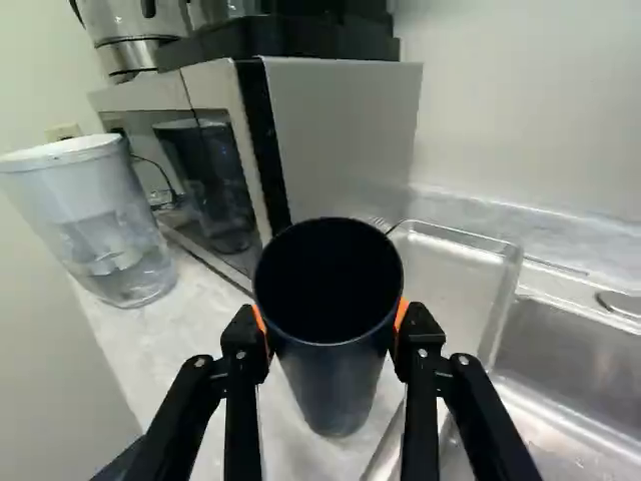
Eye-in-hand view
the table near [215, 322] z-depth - 0.37m
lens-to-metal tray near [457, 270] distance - 0.43m
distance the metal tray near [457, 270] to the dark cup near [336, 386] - 0.39m
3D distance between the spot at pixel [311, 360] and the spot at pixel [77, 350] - 0.98m
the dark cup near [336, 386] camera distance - 0.12m
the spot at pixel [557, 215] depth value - 0.41m
